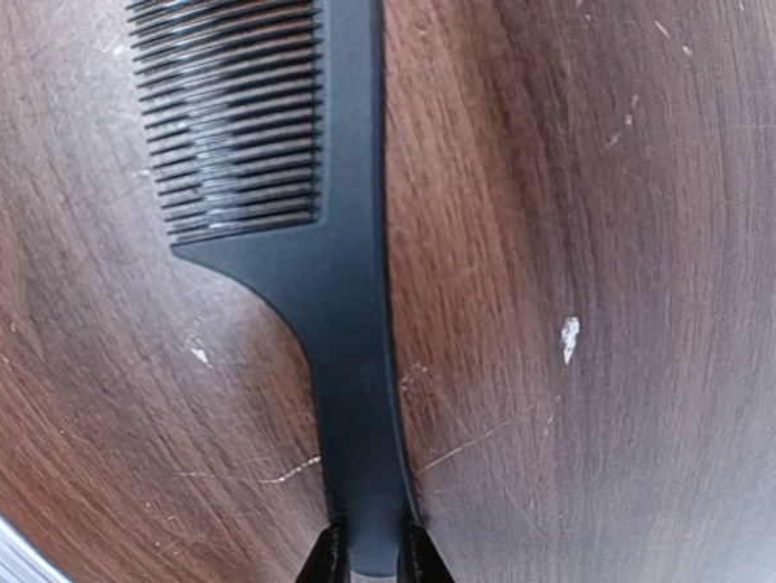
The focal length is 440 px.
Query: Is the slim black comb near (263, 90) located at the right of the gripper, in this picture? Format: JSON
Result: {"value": false}
